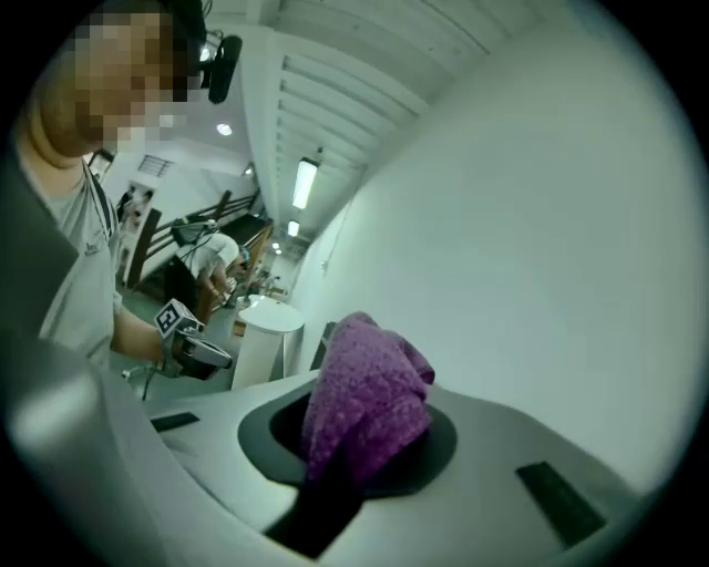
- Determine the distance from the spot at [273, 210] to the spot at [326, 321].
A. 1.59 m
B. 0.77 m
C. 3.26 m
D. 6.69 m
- C.
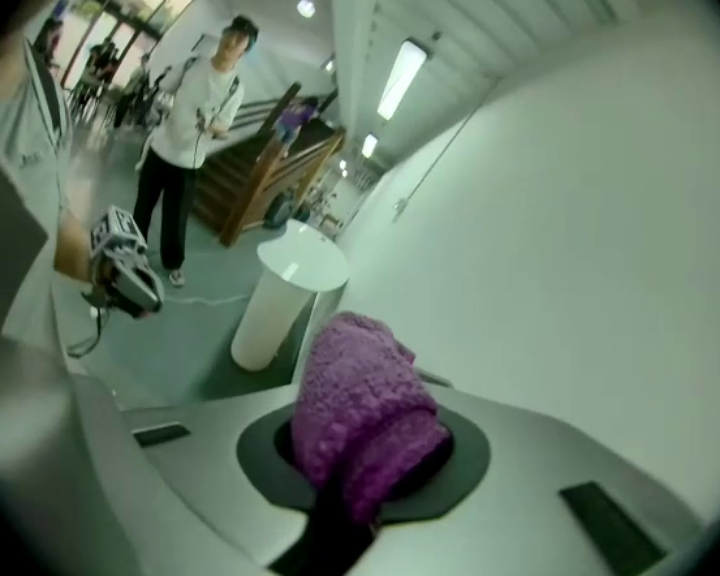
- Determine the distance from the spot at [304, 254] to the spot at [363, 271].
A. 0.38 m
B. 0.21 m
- A.
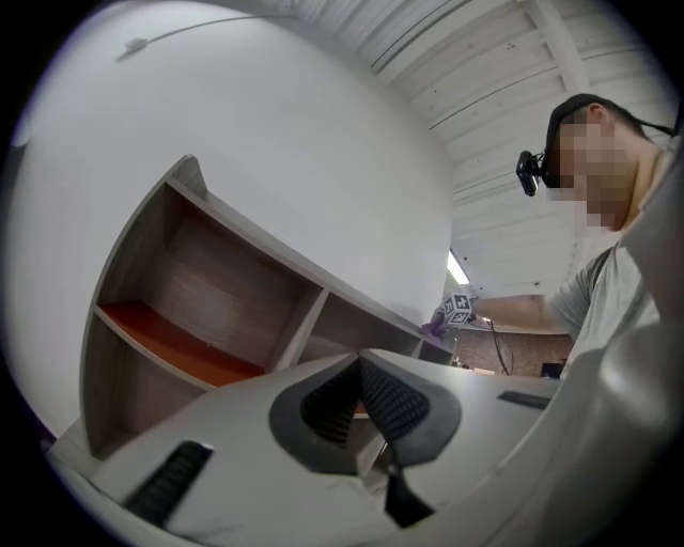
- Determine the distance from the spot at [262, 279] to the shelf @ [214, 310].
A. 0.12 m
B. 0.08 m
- A.
